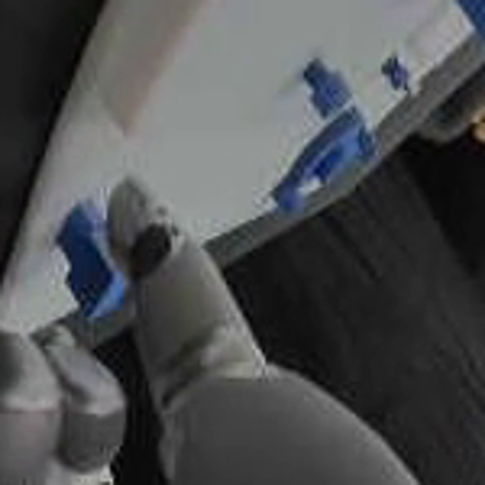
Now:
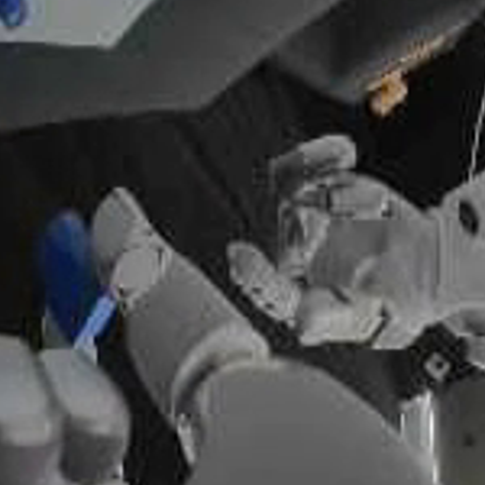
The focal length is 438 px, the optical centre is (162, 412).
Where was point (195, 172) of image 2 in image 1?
[328, 239]
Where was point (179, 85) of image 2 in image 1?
[341, 186]
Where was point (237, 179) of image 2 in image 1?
[363, 236]
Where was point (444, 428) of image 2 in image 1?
out of view
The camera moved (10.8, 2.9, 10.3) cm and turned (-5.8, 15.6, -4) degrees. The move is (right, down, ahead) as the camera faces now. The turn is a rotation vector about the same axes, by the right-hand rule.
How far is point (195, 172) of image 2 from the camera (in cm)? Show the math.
In image 1: (328, 239)
Lens distortion: too large to triangulate
Depth by eye ≈ 131.2 cm
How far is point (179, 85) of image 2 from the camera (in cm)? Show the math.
In image 1: (341, 186)
Lens distortion: too large to triangulate
Depth by eye ≈ 55.1 cm
